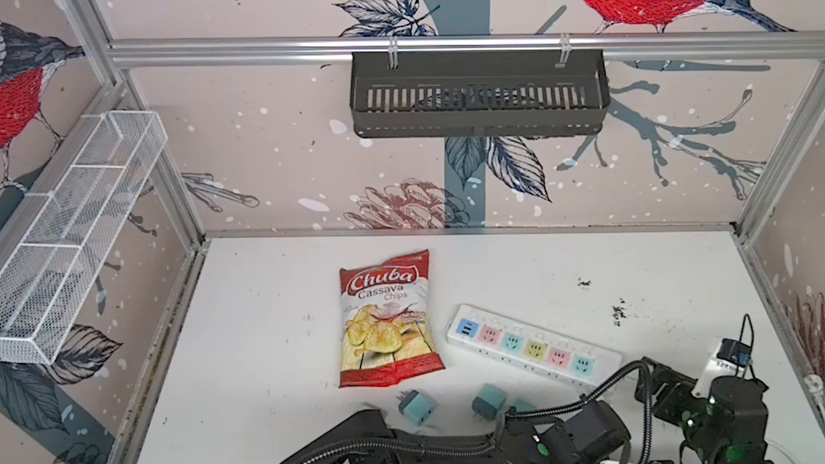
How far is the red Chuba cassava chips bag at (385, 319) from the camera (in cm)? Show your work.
Physical size ≈ 16.6 cm
Edge pixels: (339, 326), (431, 312)
Apparent size = √((431 - 339)² + (326 - 312)²) = 93 px
Focal length ≈ 580 px
Depth = focal length · physical size / apparent size = 580 · 16.6 / 93 = 103.5 cm
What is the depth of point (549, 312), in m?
1.10
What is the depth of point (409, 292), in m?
1.06
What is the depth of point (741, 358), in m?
0.76
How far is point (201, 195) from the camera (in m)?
1.21
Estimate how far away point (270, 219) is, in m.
1.25
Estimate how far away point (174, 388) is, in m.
1.01
